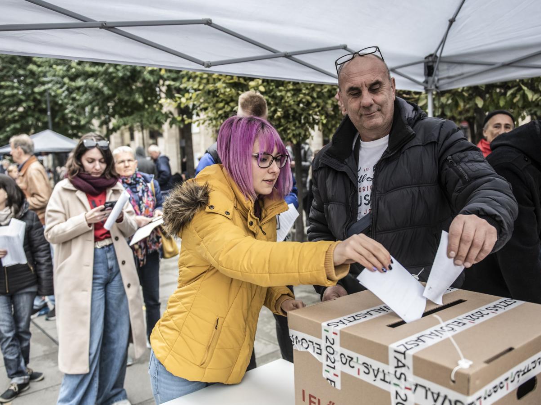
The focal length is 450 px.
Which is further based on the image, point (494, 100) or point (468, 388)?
point (494, 100)

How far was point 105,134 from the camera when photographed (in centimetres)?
2050

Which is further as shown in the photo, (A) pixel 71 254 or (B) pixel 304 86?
(B) pixel 304 86

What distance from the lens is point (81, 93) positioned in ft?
52.1

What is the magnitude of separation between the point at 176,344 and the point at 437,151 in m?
1.30

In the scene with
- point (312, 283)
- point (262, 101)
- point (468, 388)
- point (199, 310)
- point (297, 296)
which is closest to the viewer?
point (468, 388)

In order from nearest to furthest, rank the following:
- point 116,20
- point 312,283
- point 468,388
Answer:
point 468,388, point 312,283, point 116,20

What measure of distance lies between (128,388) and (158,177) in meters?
7.37

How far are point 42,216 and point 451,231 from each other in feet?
14.3

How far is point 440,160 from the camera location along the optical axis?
1853 millimetres

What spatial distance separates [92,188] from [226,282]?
1937 millimetres

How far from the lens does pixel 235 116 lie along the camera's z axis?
1781 mm

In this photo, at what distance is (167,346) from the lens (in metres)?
1.73

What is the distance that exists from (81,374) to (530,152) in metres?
3.04

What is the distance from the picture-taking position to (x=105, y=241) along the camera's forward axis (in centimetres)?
321

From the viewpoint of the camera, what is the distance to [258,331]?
4995 mm

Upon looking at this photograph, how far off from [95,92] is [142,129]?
2.93 metres

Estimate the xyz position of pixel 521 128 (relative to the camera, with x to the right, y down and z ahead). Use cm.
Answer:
(135, -40, 245)

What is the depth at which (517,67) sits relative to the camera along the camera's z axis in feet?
13.7

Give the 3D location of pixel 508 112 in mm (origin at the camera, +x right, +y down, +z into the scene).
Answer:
(2418, -918, 4595)

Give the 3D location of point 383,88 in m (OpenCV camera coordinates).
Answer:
(0.47, -0.47, 1.88)

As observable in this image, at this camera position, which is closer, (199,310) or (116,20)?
(199,310)

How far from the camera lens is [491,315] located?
1.17 m
